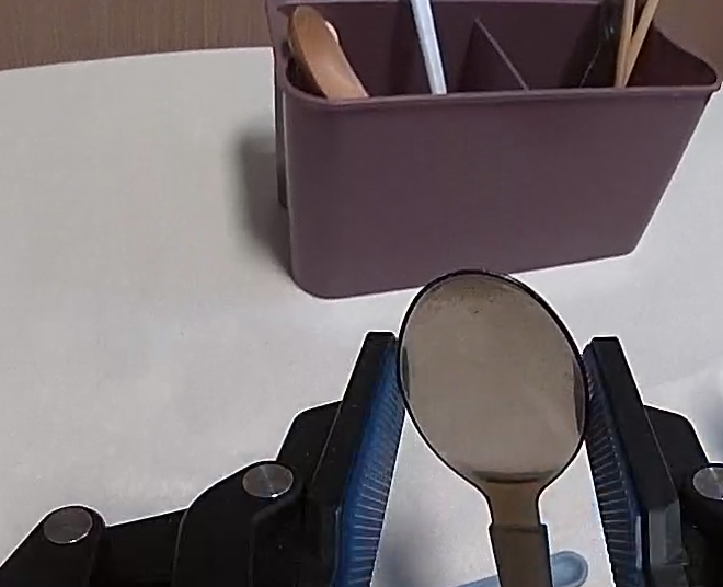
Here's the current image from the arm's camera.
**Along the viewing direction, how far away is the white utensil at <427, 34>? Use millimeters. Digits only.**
266

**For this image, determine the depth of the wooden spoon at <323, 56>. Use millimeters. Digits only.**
231

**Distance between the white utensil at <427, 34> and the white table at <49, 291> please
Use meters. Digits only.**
0.203

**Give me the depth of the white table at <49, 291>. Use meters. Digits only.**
0.285

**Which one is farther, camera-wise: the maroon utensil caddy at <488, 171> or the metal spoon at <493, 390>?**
maroon utensil caddy

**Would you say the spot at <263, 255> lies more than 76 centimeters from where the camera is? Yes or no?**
no

